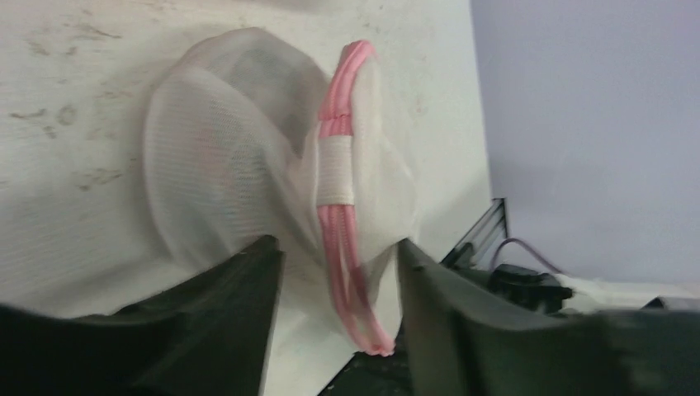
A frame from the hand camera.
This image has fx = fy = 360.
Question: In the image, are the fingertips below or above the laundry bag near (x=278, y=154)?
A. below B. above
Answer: A.

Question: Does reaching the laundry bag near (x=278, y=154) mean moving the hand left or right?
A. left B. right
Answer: A.

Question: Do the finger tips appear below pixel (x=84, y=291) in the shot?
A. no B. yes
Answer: A.

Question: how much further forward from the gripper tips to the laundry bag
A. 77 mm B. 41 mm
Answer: B.

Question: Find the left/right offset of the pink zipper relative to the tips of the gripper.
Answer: Right: 4 mm

